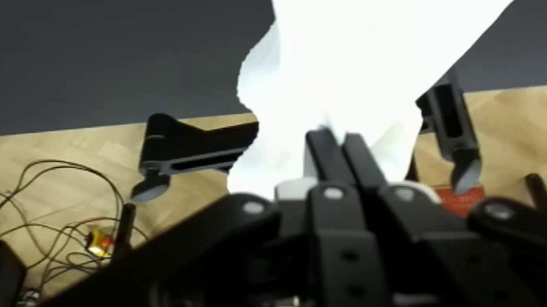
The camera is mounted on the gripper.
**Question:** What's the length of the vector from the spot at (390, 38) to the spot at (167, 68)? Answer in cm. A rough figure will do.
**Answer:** 47 cm

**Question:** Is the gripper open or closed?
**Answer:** The gripper looks closed, with its fingertips close together.

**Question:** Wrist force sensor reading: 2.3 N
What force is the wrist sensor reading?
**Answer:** The wrist force sensor reads 2.3 N.

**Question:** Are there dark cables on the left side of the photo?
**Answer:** Yes, there are.

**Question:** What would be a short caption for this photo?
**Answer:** Robot gripper over a white cloth-like item

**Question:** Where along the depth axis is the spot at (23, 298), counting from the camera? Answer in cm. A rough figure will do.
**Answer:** 239 cm

